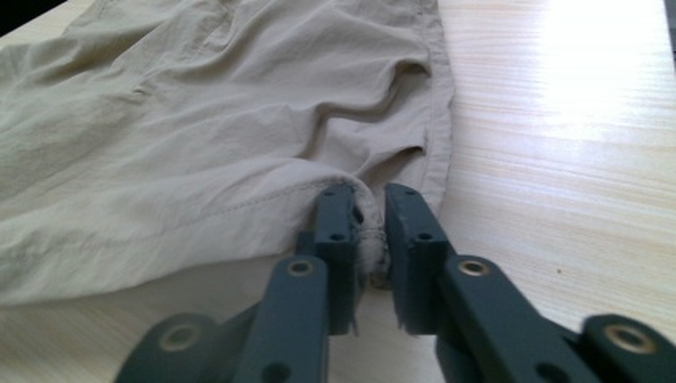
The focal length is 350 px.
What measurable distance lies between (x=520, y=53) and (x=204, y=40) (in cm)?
29.6

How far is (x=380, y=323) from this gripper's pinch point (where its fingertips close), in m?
0.077

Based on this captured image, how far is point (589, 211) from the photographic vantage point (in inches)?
7.18

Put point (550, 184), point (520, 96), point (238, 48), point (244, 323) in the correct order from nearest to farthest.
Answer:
point (244, 323) < point (550, 184) < point (520, 96) < point (238, 48)

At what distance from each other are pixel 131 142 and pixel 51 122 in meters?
0.085

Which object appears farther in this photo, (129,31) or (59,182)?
(129,31)

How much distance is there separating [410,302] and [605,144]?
20.0cm

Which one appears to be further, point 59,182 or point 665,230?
point 59,182

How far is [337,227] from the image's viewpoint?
0.083 metres

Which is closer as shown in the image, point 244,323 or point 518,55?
point 244,323

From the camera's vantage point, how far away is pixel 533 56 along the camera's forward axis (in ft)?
0.895

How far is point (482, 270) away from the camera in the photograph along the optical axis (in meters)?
0.071

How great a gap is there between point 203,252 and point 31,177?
0.716ft

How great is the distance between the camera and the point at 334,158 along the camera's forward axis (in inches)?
9.15

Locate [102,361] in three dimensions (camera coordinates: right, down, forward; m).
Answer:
(-0.122, 0.089, 0.179)

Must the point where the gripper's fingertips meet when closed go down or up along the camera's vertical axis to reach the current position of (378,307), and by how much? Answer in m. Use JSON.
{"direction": "down", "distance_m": 0.050}

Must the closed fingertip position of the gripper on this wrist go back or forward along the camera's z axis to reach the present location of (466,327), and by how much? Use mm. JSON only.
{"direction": "back", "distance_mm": 52}

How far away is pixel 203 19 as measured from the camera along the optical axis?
0.363 meters

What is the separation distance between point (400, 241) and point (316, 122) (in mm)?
178

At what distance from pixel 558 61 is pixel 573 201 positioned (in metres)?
0.136

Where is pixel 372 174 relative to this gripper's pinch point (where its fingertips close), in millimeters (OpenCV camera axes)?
(12, -16, 98)

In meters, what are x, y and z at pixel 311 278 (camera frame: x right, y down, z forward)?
(-0.005, 0.017, 0.067)

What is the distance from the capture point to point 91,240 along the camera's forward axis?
0.189 metres

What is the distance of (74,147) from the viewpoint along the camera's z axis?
0.286 m

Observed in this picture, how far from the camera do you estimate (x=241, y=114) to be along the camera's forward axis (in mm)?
261

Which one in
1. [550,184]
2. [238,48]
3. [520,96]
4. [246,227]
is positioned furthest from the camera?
[238,48]

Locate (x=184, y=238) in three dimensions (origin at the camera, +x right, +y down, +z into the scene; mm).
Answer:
(-74, 23, 166)
